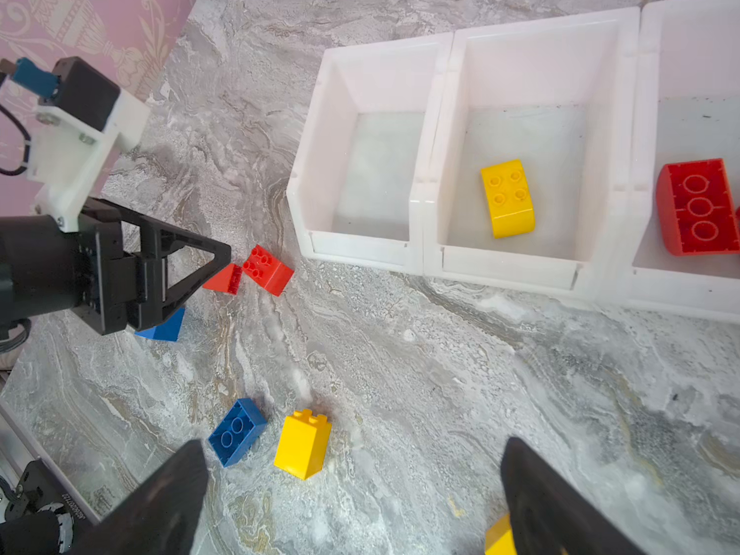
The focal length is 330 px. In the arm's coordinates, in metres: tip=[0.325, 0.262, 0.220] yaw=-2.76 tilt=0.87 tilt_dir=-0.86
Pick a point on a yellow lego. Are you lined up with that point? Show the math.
Yellow lego: at (306, 430)
Spot straight below the gripper: (438, 414)
Gap right in the picture: about -0.106 m
Gap up in the picture: about -0.011 m
Picture right, in the arm's axes = (cos(yaw), sin(yaw)) = (cos(-2.76), sin(-2.76)) = (-0.928, -0.372)
Picture up, in the arm's axes = (-sin(yaw), cos(yaw)) = (0.372, -0.928)
Move = gap right * picture right + gap up * picture up = -0.106 * (-0.928, -0.372) + (-0.011) * (0.372, -0.928) = (0.094, 0.050) m
Target = tip + move = (0.325, 0.262) + (0.094, 0.050) = (0.419, 0.312) m
Distance to move = sqrt(0.094^2 + 0.050^2) = 0.106 m
Lined up (within 0.02 m)? 0.106 >= 0.02, so no
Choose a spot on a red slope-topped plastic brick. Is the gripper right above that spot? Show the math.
Red slope-topped plastic brick: at (693, 193)
Spot straight below the gripper: (438, 414)
Gap right in the picture: about 0.190 m
Gap up in the picture: about 0.136 m
Picture right, in the arm's axes = (cos(yaw), sin(yaw)) = (cos(-2.76), sin(-2.76)) = (-0.928, -0.372)
Picture up, in the arm's axes = (-sin(yaw), cos(yaw)) = (0.372, -0.928)
Move = gap right * picture right + gap up * picture up = 0.190 * (-0.928, -0.372) + 0.136 * (0.372, -0.928) = (-0.126, -0.197) m
Target = tip + move = (0.325, 0.262) + (-0.126, -0.197) = (0.199, 0.065) m
Distance to move = sqrt((-0.126)^2 + (-0.197)^2) = 0.234 m
Lined up (within 0.02 m)? 0.234 >= 0.02, so no
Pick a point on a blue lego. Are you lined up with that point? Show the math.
Blue lego: at (244, 424)
Spot straight below the gripper: (438, 414)
Gap right in the picture: about -0.177 m
Gap up in the picture: about -0.010 m
Picture right, in the arm's axes = (cos(yaw), sin(yaw)) = (cos(-2.76), sin(-2.76)) = (-0.928, -0.372)
Picture up, in the arm's axes = (-sin(yaw), cos(yaw)) = (0.372, -0.928)
Move = gap right * picture right + gap up * picture up = -0.177 * (-0.928, -0.372) + (-0.010) * (0.372, -0.928) = (0.161, 0.075) m
Target = tip + move = (0.325, 0.262) + (0.161, 0.075) = (0.486, 0.337) m
Distance to move = sqrt(0.161^2 + 0.075^2) = 0.178 m
Lined up (within 0.02 m)? 0.178 >= 0.02, so no
